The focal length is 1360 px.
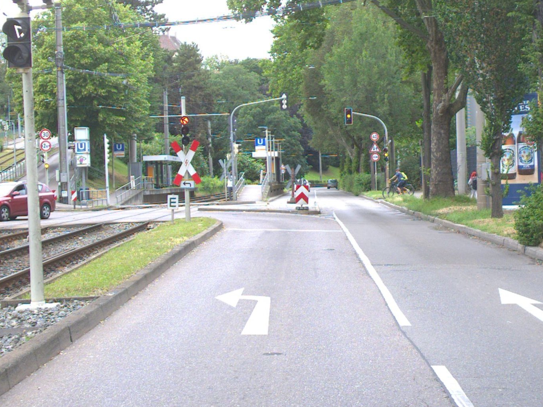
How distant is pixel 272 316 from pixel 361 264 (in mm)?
7885

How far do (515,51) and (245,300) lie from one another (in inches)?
737

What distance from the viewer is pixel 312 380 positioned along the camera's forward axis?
10.0 m

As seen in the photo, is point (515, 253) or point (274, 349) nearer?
point (274, 349)

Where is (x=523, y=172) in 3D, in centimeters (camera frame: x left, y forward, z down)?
(-684, 3680, -85)

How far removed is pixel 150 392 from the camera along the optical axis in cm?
958

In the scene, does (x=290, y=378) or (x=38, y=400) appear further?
(x=290, y=378)

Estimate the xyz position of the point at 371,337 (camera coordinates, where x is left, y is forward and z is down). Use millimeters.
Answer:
(-938, 12808, 1257)

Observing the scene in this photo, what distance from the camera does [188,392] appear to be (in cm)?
944

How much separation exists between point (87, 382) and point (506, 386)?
3.05 meters

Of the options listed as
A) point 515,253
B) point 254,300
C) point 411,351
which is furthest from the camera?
point 515,253

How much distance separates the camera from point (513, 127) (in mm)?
34010

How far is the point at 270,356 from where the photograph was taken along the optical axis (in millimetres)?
11387

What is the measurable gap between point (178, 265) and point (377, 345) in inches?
363

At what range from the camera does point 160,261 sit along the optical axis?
68.3 feet

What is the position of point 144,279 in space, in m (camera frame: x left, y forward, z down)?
(1.65, 17.78, 0.99)

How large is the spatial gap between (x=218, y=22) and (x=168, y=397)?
32.0 metres

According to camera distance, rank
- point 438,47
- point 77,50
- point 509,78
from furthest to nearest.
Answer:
1. point 77,50
2. point 438,47
3. point 509,78

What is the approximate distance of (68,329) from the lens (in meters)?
12.0

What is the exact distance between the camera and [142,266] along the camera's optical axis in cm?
2000

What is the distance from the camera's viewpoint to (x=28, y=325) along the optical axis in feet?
45.7

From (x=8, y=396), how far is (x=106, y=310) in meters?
4.52
